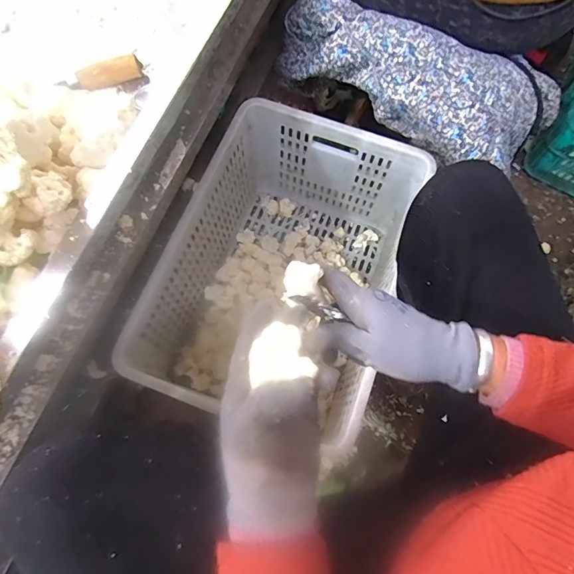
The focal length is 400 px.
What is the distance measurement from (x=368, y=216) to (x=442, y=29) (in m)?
0.371

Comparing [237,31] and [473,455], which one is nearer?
[473,455]

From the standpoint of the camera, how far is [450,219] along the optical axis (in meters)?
0.417

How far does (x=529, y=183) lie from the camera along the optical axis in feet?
3.161

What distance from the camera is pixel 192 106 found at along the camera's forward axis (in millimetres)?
558

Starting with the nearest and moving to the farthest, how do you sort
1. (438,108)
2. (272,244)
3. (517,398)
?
(517,398)
(438,108)
(272,244)

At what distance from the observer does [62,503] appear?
297 mm

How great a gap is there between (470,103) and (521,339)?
0.390 metres

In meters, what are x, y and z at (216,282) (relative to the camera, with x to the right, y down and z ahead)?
(-0.147, -0.009, 0.840)

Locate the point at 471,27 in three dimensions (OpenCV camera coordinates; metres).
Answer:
(0.275, -0.386, 0.601)

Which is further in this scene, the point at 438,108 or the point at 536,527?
the point at 438,108

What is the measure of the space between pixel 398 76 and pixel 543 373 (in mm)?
467

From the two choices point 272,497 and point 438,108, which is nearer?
point 272,497

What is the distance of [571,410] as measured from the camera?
29.5 centimetres

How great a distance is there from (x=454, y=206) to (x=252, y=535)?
0.351 metres

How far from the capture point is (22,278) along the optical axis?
415 millimetres

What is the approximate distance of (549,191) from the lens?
96.6 centimetres

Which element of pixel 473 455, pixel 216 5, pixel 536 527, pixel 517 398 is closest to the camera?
pixel 536 527

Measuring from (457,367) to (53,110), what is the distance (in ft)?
1.863

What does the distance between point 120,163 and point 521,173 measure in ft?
3.026

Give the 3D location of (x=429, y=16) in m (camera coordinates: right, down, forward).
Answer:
(0.214, -0.407, 0.607)

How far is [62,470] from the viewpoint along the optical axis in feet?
1.023

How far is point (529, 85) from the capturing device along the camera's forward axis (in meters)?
0.612
